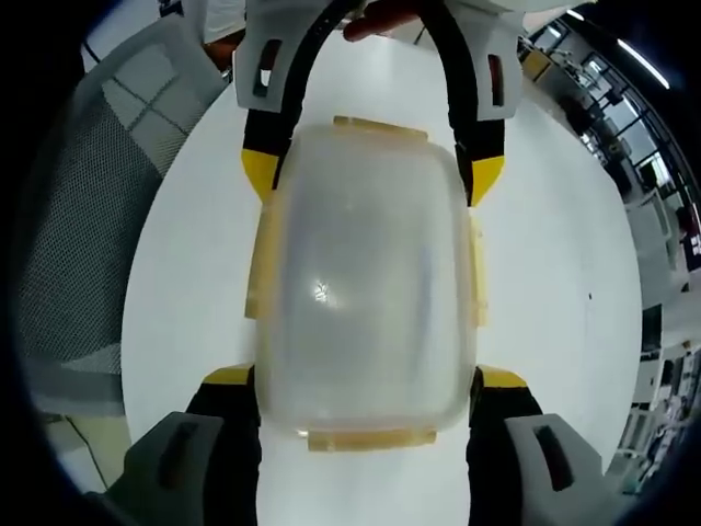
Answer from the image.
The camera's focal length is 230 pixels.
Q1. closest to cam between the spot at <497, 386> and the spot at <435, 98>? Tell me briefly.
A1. The spot at <497, 386>, I think.

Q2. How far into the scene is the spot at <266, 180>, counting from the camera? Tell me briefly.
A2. Around 11 cm.

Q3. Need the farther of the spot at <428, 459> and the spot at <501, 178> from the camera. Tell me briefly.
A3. The spot at <501, 178> lies farther out.

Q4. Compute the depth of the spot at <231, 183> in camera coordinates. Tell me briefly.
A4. Close to 18 cm.

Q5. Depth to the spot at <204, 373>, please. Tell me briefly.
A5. It's roughly 14 cm from the lens.

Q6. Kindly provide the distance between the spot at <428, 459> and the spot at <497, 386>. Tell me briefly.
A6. Roughly 15 cm in a straight line.

